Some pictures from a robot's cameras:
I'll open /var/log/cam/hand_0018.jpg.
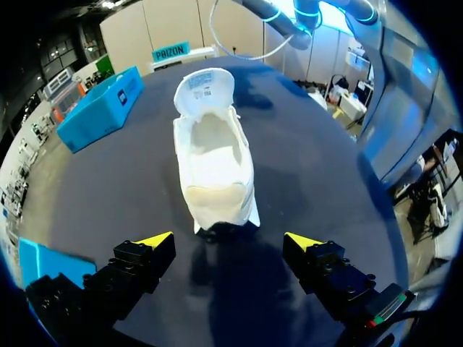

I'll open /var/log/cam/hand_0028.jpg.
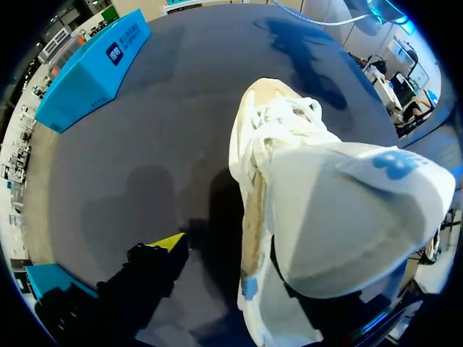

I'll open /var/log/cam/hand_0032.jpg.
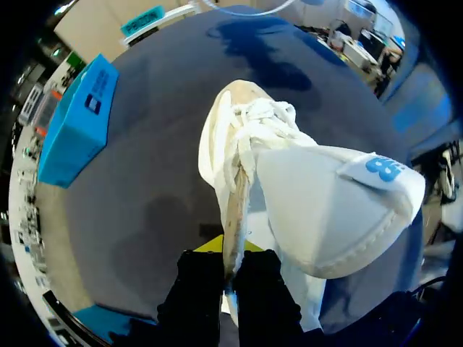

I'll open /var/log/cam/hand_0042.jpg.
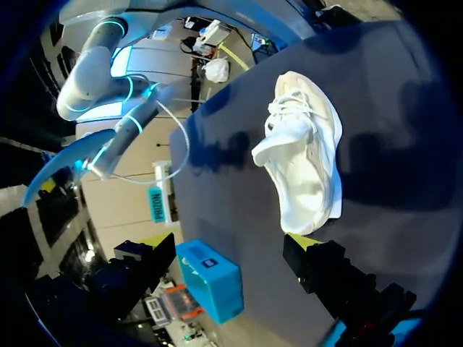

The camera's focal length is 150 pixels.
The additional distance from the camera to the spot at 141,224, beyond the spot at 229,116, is 1612 millimetres.
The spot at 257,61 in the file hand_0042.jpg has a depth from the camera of 817 millimetres.
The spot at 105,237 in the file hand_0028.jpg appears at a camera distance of 170 millimetres.
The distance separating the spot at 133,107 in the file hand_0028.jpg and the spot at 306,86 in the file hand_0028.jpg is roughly 310 millimetres.
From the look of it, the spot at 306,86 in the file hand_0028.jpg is 208 millimetres from the camera.
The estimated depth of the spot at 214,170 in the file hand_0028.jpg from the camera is 184 millimetres.
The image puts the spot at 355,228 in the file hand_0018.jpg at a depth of 188 millimetres.
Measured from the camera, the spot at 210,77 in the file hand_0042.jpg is 1550 millimetres away.
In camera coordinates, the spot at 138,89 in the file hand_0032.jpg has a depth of 302 millimetres.
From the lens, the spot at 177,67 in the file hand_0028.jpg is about 232 millimetres away.
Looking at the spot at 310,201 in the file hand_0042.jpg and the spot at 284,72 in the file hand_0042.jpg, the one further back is the spot at 284,72 in the file hand_0042.jpg.
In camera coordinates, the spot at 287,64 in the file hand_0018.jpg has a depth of 1719 millimetres.
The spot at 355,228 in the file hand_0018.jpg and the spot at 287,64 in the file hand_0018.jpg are 2445 millimetres apart.
